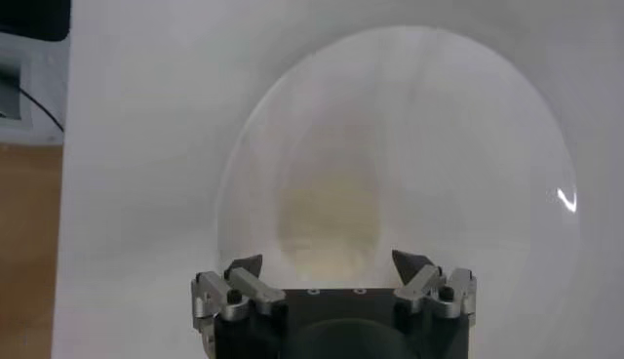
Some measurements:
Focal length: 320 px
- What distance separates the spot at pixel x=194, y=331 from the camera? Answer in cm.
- 24.2 cm.
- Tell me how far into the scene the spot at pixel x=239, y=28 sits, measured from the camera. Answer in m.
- 0.239 m.
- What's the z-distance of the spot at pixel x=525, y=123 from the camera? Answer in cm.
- 27.2 cm.
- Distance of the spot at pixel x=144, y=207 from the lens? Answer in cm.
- 23.1 cm.
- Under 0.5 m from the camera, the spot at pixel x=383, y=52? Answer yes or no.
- Yes.
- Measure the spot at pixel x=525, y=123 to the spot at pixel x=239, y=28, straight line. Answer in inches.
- 9.7 in.
